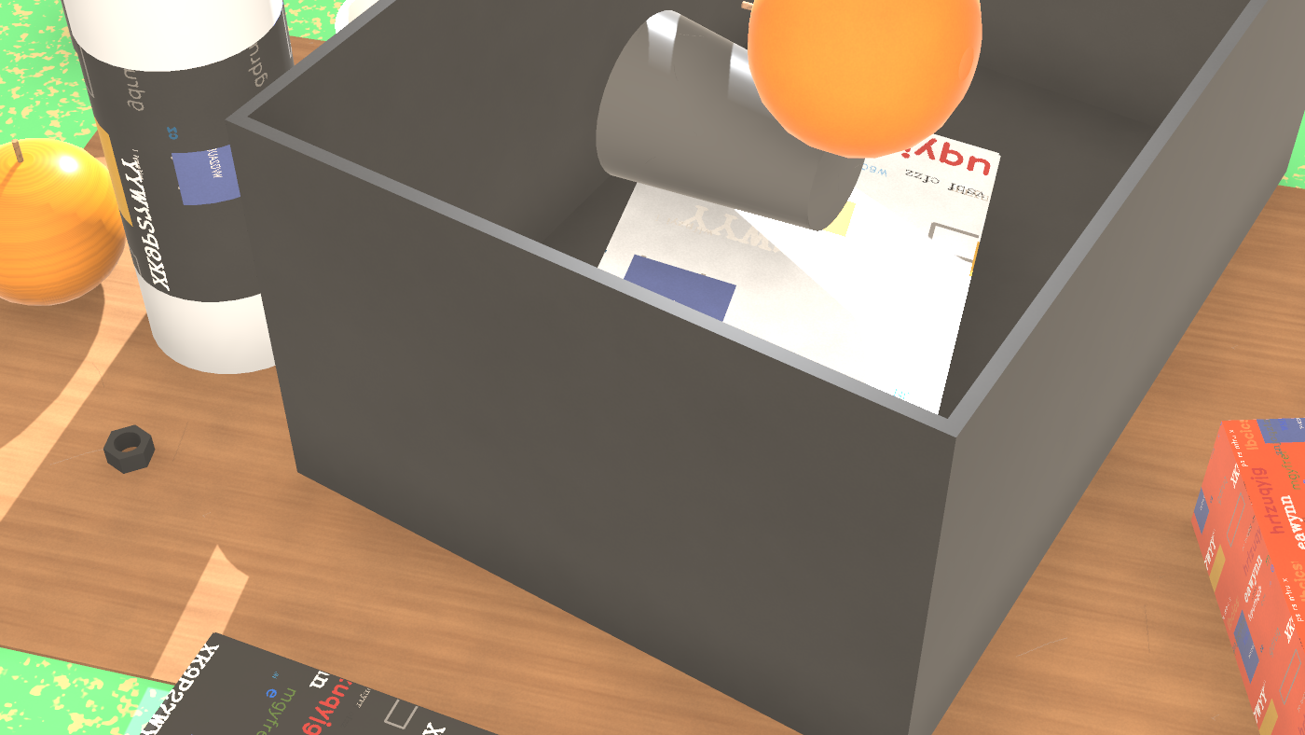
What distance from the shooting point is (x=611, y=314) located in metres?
0.557

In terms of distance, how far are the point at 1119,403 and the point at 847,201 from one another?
0.451ft

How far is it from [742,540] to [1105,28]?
1.241 feet

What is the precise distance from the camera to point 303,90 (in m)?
0.627

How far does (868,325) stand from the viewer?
28.19 inches

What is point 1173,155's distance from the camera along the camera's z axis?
61.3 cm

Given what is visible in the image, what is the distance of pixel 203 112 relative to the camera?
0.673 m

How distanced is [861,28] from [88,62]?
0.274m

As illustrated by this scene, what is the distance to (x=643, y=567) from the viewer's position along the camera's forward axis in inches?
24.88

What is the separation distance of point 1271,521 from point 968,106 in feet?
1.015

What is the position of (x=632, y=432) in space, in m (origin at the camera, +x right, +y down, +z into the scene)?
(-0.006, 0.020, 0.588)

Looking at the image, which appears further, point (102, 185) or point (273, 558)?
point (102, 185)

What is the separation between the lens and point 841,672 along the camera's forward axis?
1.987ft

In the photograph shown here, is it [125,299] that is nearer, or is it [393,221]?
[393,221]

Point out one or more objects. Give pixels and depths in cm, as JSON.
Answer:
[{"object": "nut", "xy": [126, 441], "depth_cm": 73.3}]

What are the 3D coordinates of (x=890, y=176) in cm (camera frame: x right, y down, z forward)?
(9.9, -7.9, 78.0)

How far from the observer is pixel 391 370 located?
644 mm

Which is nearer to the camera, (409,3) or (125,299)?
(409,3)
